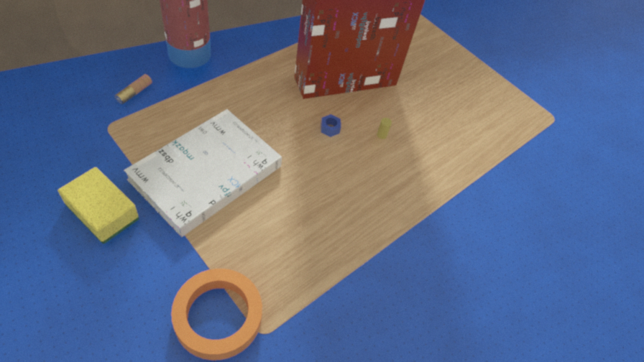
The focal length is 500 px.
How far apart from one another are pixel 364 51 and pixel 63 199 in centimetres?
50.9

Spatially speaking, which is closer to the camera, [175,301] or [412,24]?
[175,301]

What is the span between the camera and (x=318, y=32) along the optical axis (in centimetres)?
76.2

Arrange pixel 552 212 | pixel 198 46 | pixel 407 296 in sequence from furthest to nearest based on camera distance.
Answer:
pixel 198 46 → pixel 552 212 → pixel 407 296

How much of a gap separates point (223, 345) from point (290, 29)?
0.637 meters

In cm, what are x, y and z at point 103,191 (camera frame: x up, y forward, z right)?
(-1.4, 67.4, -29.8)

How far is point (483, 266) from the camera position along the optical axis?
2.376 feet

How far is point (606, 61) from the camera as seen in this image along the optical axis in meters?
1.054

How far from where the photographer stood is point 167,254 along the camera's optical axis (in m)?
0.673

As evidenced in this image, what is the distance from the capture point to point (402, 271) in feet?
2.306

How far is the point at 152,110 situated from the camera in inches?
32.12

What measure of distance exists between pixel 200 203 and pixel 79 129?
0.250m

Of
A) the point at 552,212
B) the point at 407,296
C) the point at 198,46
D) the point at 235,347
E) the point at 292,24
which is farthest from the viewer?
the point at 292,24

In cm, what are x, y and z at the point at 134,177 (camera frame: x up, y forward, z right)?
(0.6, 70.8, -26.9)

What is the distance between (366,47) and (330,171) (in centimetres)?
21.6

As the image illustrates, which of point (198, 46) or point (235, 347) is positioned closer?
point (235, 347)

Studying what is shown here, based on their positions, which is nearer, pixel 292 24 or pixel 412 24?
pixel 412 24

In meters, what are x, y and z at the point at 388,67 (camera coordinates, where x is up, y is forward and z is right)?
(0.200, 0.878, 0.118)

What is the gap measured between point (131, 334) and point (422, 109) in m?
0.598

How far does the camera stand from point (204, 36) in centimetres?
85.2

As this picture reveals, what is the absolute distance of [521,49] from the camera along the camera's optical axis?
1.040 metres

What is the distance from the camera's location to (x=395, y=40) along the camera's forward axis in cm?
82.9

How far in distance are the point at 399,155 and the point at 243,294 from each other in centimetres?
35.3
